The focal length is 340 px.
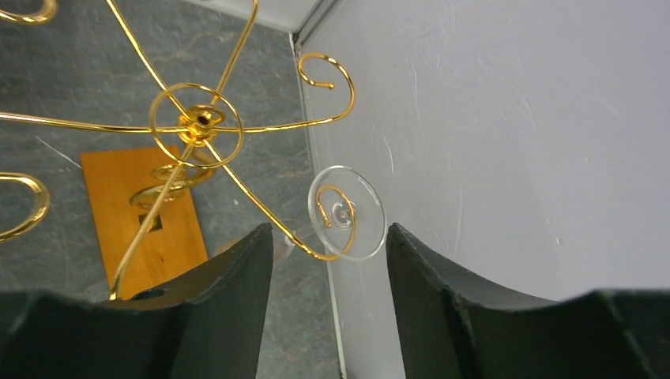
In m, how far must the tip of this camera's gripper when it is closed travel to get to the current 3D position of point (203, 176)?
0.200

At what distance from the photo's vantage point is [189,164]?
20.3cm

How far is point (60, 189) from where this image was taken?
16.72 inches

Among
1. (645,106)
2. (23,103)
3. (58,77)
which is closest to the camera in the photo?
(645,106)

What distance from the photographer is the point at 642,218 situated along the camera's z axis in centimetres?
28.5

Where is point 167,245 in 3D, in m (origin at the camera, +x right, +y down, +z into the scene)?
(-0.222, 0.073, 0.454)

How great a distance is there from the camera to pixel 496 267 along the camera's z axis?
390 millimetres

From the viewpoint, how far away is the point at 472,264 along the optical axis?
0.415 meters

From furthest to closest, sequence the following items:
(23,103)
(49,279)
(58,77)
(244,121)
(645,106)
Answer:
1. (244,121)
2. (58,77)
3. (23,103)
4. (49,279)
5. (645,106)

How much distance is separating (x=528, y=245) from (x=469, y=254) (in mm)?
73

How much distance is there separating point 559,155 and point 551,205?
1.99 inches

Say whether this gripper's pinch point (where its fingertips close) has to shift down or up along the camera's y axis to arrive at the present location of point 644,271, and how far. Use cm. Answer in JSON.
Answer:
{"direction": "down", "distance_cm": 5.1}

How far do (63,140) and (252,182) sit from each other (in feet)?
0.849

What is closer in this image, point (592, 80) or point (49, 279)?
point (592, 80)

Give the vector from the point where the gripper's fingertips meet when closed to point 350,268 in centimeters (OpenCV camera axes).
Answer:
(3.2, 12.1, 45.1)

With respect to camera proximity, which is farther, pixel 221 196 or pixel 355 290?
pixel 355 290

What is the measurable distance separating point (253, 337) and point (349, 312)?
50.3 cm

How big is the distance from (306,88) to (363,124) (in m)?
0.181

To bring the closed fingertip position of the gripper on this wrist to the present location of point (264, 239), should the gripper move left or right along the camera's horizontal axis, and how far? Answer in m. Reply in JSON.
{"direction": "left", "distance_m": 0.024}

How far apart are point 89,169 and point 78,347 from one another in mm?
482

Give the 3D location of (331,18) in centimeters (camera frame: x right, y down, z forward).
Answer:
(-0.4, -34.8, 68.8)

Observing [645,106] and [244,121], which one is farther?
[244,121]

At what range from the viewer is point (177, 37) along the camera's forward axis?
576 mm

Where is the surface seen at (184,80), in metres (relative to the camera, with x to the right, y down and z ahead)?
(-0.245, -0.182, 0.560)

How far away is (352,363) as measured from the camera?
0.583 m

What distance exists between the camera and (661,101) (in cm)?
27.9

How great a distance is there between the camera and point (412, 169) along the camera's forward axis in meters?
0.501
